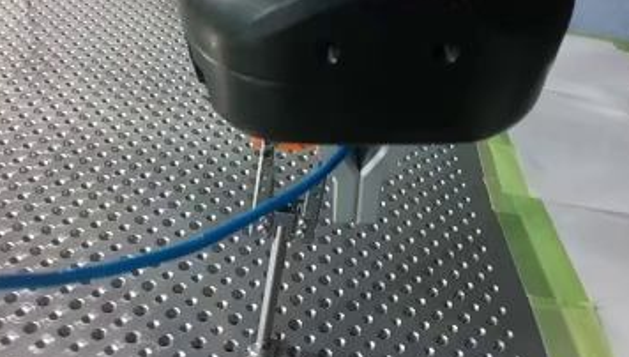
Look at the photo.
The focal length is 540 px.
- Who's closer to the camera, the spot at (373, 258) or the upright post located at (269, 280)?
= upright post located at (269, 280)
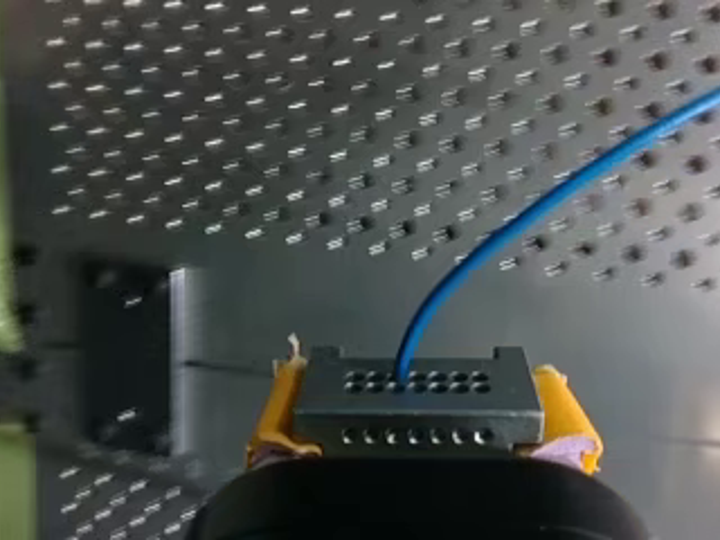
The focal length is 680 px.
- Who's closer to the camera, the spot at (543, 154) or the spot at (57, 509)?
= spot at (543, 154)
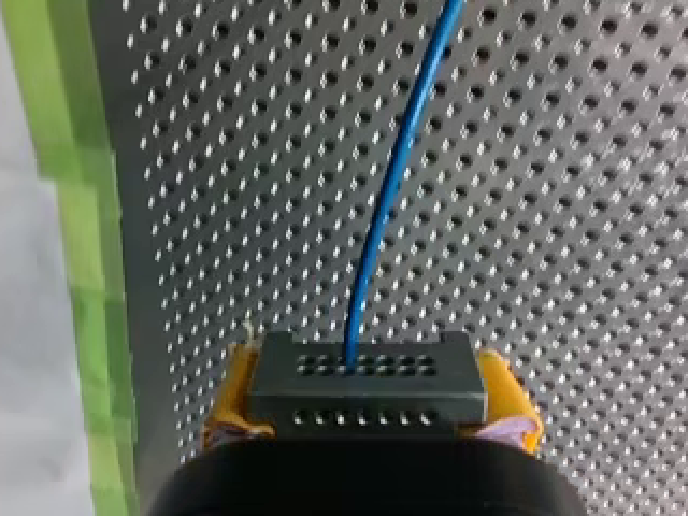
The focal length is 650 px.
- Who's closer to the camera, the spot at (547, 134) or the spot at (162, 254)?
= spot at (547, 134)
